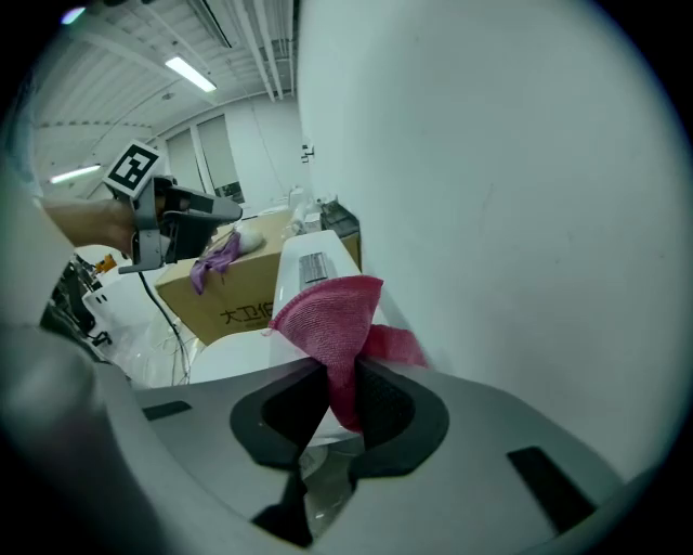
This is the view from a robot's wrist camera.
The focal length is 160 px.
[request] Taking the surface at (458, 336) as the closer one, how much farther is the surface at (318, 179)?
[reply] about 48.9 inches
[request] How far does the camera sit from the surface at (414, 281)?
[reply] about 10.6 inches
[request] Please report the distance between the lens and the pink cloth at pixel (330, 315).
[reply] about 4.0 inches
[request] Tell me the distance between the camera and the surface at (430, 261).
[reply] about 8.4 inches
